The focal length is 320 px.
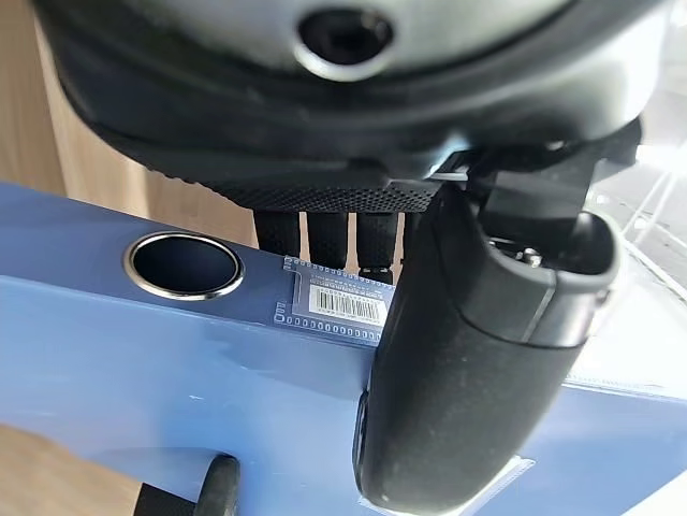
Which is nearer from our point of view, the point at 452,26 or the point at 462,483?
the point at 452,26

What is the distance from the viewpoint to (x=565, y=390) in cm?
13.5

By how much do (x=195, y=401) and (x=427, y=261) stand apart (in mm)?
121

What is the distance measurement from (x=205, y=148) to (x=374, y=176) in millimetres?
32

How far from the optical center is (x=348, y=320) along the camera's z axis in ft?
0.363

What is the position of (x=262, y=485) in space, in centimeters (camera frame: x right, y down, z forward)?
(-4.8, 10.6, 16.3)

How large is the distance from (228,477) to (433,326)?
131 mm

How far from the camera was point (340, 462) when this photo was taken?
14.6 cm

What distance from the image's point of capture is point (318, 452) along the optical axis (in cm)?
14.6

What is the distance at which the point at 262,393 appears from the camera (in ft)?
0.428

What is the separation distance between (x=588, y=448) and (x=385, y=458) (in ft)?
0.413

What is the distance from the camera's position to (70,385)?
12.8cm

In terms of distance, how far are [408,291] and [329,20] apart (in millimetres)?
54

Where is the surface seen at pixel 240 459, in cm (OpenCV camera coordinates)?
(-5.8, 9.2, 16.0)

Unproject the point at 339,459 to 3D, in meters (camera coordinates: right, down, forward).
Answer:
(-0.009, 0.083, 0.145)

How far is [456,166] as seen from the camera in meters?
0.068

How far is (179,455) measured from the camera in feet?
0.517

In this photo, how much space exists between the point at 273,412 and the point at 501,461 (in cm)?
8.8

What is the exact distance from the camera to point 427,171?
0.216 feet

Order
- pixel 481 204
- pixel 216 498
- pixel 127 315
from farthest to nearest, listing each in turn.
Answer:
1. pixel 216 498
2. pixel 127 315
3. pixel 481 204

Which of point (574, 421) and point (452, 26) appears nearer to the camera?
point (452, 26)

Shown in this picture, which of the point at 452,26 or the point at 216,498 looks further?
the point at 216,498

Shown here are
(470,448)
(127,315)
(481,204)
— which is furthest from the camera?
(127,315)
